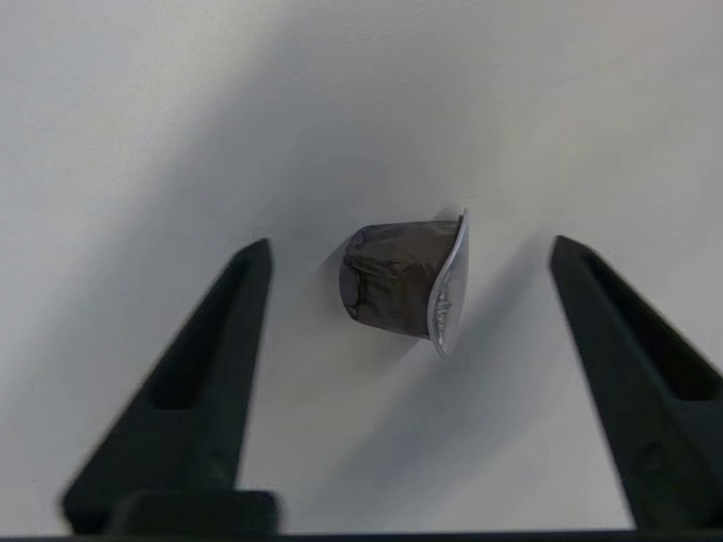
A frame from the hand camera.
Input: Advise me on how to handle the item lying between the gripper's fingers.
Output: Grip it gently around its body, since its thin walls are already crumpled and could be crushed further.
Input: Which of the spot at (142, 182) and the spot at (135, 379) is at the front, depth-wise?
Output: spot at (142, 182)
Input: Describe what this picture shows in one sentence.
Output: A crumpled brown coffee capsule lies on its side on a plain pale surface between two dark gripper fingers.
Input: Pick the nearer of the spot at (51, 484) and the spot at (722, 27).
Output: spot at (722, 27)
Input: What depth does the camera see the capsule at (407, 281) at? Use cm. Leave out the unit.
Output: 10.5
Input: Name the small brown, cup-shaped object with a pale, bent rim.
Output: A used-looking coffee capsule
